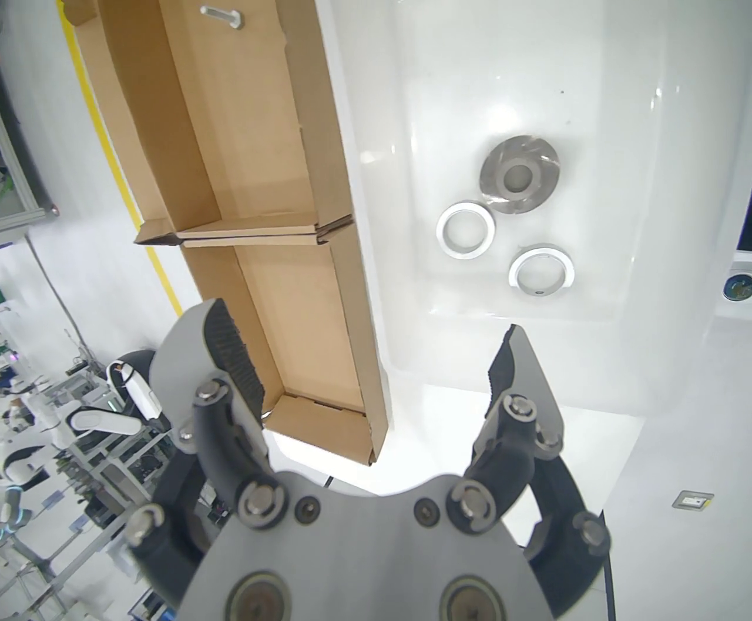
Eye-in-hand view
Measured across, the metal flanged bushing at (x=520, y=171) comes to 54 millimetres.
